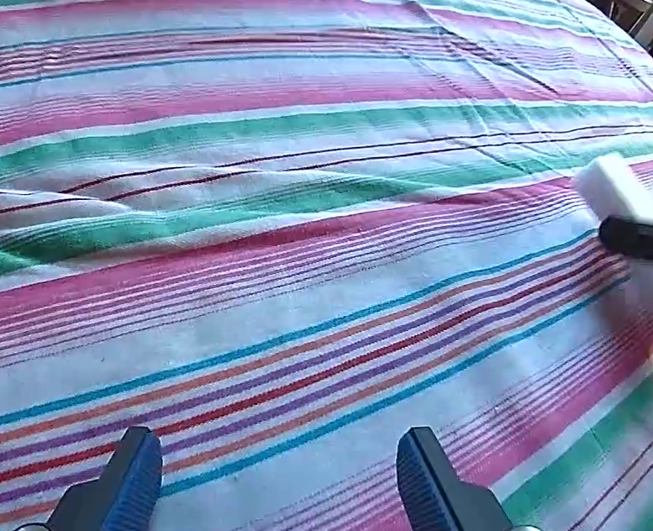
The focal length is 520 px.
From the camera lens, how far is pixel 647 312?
9.16 inches

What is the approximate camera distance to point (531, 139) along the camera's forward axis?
29.1 cm

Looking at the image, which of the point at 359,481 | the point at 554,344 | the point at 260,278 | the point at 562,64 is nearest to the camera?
the point at 359,481

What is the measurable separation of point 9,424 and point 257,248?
96 millimetres

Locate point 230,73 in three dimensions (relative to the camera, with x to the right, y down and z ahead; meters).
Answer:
(-0.043, -0.090, 0.226)

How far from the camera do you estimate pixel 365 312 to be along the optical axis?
0.171 meters

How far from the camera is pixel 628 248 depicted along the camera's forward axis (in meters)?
0.222

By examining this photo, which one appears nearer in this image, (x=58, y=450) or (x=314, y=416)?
(x=58, y=450)

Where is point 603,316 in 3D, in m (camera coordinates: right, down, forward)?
(0.131, 0.022, 0.217)

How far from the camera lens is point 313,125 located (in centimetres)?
22.3

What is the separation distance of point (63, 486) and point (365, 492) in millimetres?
81

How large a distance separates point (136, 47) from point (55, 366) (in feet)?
0.531

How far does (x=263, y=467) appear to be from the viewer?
0.419 feet

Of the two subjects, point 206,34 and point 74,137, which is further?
point 206,34

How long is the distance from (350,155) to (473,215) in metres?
0.060

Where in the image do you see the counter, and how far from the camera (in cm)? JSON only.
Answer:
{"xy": [206, 234], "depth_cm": 16.5}

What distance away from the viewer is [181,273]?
0.508 feet

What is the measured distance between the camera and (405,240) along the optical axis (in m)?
0.196
